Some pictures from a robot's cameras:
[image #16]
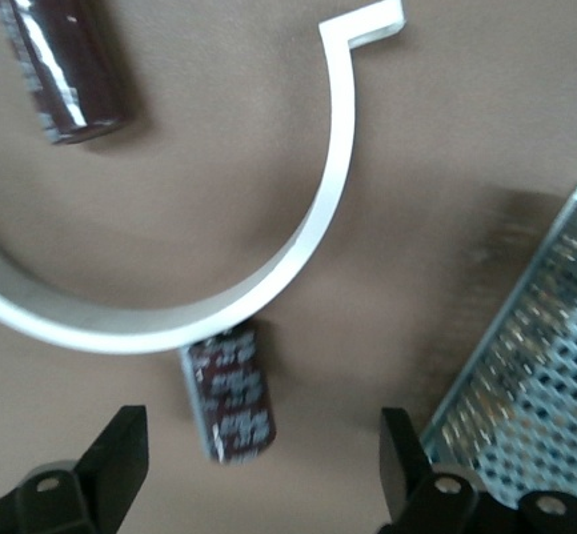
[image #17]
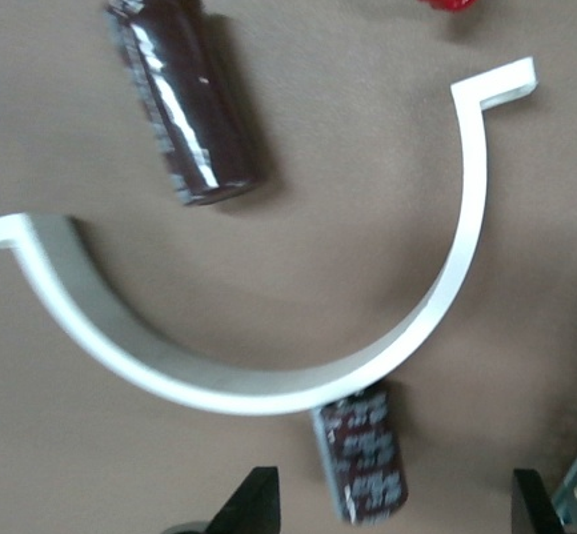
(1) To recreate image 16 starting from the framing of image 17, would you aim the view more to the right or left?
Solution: right
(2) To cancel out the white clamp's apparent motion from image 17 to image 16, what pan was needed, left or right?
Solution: left
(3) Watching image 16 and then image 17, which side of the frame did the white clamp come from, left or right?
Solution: left
